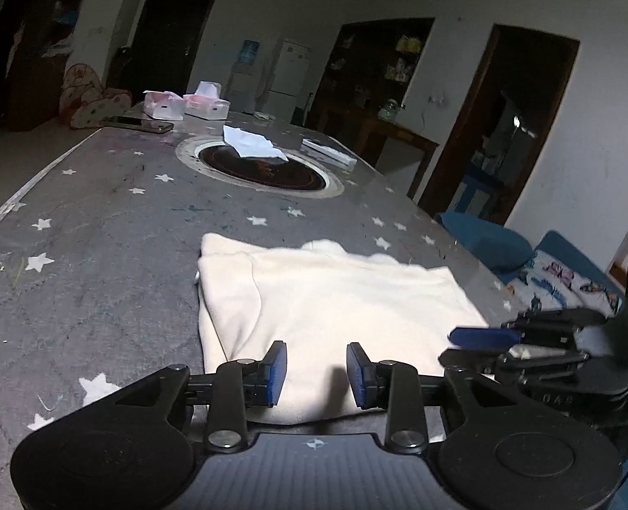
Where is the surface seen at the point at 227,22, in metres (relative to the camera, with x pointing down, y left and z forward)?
(-3.422, 1.250, 3.511)

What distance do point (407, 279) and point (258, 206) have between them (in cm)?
19.6

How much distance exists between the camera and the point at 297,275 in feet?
0.776

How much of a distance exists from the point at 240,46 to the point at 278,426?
4.950 meters

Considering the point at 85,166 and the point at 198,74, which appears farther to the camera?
the point at 198,74

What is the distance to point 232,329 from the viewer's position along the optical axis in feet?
0.587

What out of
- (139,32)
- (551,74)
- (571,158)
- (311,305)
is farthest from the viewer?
(139,32)

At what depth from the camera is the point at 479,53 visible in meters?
1.942

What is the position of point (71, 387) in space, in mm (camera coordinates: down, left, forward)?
(67, 129, 118)

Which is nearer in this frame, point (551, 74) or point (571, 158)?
point (571, 158)

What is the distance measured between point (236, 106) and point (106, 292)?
4797 mm

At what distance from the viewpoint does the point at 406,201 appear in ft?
2.145

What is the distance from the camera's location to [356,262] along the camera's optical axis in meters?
0.292

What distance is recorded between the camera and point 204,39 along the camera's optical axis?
356.2 centimetres

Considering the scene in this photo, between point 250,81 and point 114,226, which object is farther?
point 250,81

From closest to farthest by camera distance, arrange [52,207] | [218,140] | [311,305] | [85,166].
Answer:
[311,305], [52,207], [85,166], [218,140]

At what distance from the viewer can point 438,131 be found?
94.99 inches

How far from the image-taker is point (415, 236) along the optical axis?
1.557 ft

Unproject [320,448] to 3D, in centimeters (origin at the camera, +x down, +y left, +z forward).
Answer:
(3.9, -0.1, 5.5)

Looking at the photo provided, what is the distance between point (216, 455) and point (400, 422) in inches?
1.65

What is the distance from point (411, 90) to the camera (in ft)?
8.891

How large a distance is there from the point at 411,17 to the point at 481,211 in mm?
2403

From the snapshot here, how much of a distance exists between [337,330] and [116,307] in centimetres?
14.9
